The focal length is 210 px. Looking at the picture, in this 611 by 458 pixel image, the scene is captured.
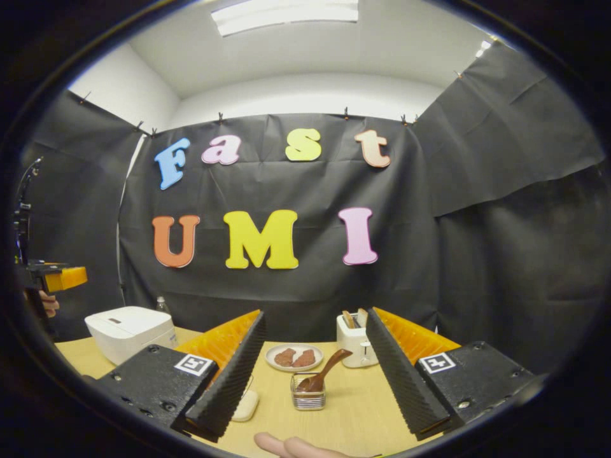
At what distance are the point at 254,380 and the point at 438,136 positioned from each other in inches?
59.59

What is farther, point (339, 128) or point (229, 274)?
point (339, 128)

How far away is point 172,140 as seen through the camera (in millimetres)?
1068

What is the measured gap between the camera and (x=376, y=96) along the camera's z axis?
4.213 feet

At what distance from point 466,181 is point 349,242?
673 mm

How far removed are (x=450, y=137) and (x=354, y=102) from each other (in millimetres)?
846

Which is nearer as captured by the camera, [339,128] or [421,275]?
[421,275]

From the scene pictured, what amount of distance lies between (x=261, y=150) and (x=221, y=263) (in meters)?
0.729

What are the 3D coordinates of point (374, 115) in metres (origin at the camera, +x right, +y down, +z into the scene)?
(0.494, -0.947, 1.208)

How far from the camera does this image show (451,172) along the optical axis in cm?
79.2

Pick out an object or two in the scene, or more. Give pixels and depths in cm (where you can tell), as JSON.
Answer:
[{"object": "wooden spoon", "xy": [327, 370], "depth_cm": 35.9}, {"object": "white toaster", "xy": [355, 340], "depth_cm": 51.5}, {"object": "clear glass holder", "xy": [308, 395]}, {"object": "rice cooker", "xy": [128, 331]}]

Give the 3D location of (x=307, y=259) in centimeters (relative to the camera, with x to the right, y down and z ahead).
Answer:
(1.0, 16.7, 95.9)

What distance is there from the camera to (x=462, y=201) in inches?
28.59

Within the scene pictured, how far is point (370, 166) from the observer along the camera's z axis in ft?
3.431

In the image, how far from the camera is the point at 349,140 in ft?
3.555

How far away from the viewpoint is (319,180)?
1.040 meters

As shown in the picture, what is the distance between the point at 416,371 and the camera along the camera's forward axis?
5.8 centimetres

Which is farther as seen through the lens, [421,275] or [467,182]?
[421,275]
